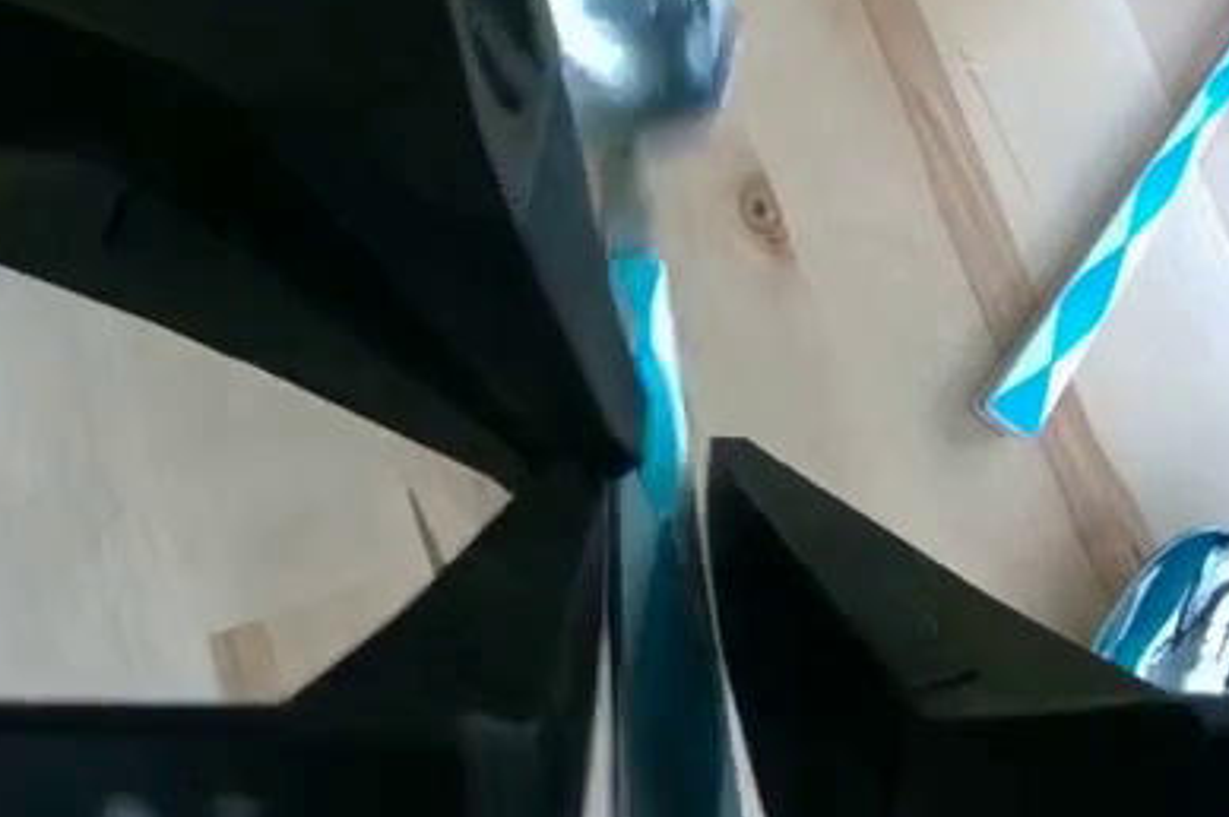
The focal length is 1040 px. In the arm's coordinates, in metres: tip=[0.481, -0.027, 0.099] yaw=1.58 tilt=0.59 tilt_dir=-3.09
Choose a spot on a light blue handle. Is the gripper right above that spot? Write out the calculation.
Light blue handle: pixel (650, 403)
Spot straight below the gripper: (645, 522)
Error right in the picture: about -0.003 m
Error up in the picture: about 0.010 m
Picture right, in the arm's axes = (cos(yaw), sin(yaw)) = (cos(1.58), sin(1.58)) = (-0.009, 1.000)
Picture up, in the arm's axes = (-sin(yaw), cos(yaw)) = (-1.000, -0.009)
Move = error right * picture right + error up * picture up = -0.003 * (-0.009, 1.000) + 0.010 * (-1.000, -0.009) = (-0.010, -0.003) m
Target = tip + move = (0.481, -0.027) + (-0.010, -0.003) = (0.471, -0.030) m
Length of the move = sqrt((-0.010)^2 + (-0.003)^2) = 0.010 m
Lined up (within 0.02 m)? 0.010 < 0.02, so yes
